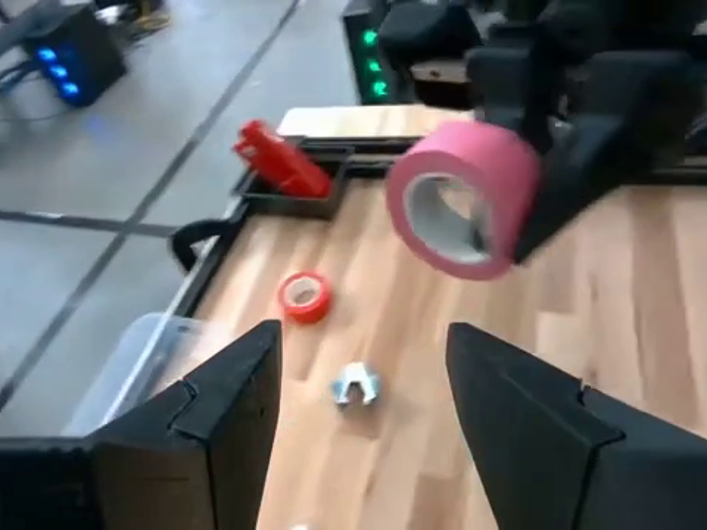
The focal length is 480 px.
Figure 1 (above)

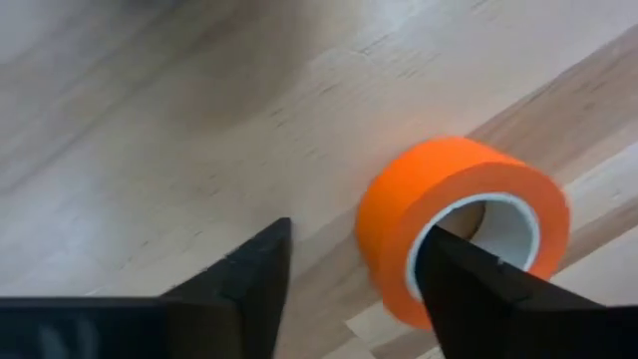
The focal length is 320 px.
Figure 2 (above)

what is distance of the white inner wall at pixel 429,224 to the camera Approx. 3.5 in.
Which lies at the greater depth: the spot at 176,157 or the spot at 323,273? The spot at 323,273.
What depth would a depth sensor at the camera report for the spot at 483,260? Approx. 2.9 in.
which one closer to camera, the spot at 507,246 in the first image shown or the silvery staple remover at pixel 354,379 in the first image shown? The spot at 507,246 in the first image shown.
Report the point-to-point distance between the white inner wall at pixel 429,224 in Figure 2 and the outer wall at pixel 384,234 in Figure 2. Approx. 0.5 in.
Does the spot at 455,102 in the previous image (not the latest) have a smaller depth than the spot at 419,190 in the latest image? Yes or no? No.
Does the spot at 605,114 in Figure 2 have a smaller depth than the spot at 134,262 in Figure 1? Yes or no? Yes.
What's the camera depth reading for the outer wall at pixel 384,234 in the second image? Approx. 3.6 in.
